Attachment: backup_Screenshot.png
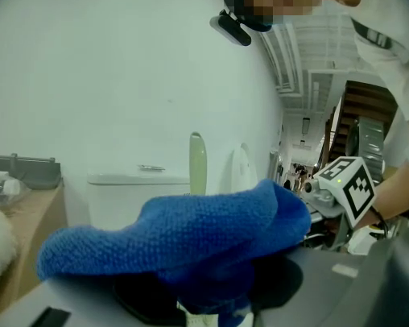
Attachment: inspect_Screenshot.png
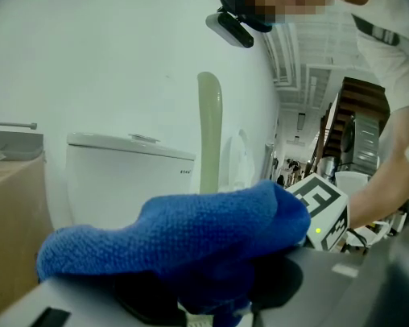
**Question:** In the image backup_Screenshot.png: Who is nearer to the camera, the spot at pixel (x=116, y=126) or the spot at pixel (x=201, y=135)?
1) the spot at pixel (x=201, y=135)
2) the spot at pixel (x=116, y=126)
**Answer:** 2

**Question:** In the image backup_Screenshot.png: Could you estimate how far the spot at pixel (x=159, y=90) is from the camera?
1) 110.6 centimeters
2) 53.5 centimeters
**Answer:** 2

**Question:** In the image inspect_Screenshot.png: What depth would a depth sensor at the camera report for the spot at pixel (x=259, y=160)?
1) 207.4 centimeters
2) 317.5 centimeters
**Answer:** 1

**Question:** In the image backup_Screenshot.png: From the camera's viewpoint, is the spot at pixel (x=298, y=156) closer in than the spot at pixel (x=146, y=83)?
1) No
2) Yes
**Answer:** 1

